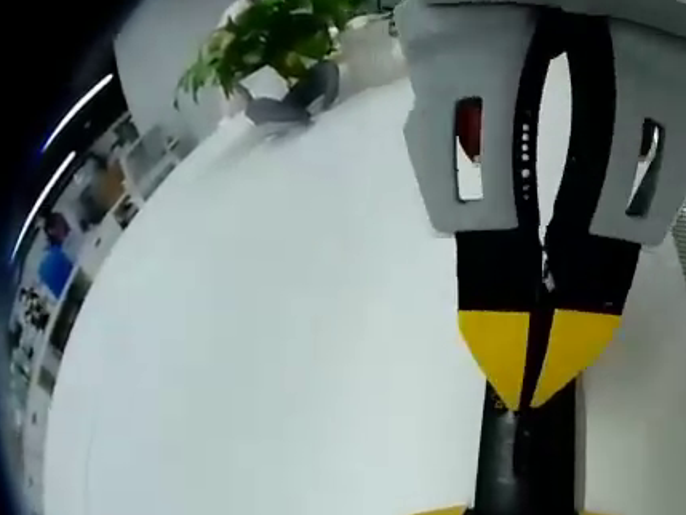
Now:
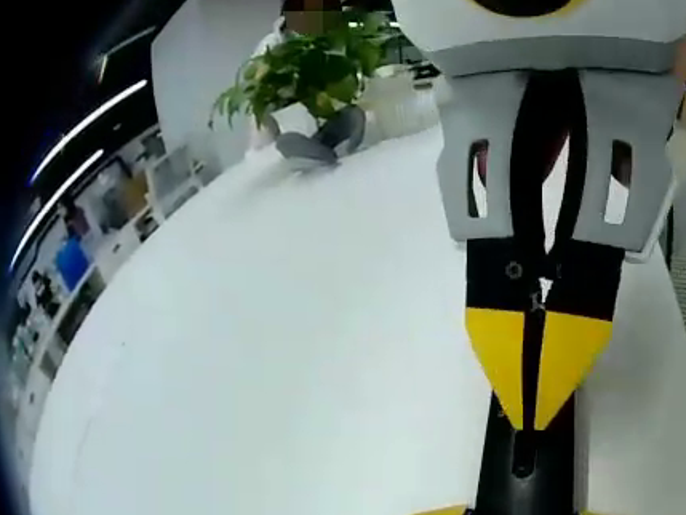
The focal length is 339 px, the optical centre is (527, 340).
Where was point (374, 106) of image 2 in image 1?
[348, 58]
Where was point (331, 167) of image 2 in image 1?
[305, 126]
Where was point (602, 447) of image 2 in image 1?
[599, 430]
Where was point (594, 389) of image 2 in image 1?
[592, 372]
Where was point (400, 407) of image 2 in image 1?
[390, 398]
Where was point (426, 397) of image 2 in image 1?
[416, 386]
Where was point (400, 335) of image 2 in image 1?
[385, 316]
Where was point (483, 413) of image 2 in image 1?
[478, 407]
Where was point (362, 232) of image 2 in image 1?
[339, 199]
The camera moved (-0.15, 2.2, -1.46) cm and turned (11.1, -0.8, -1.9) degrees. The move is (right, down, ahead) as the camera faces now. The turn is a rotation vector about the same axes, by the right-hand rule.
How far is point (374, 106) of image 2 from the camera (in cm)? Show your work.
In image 1: (348, 58)
Lens distortion: too large to triangulate
Depth: about 45.2 cm
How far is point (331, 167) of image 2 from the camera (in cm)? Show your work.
In image 1: (305, 126)
Lens distortion: too large to triangulate
Depth: about 42.4 cm
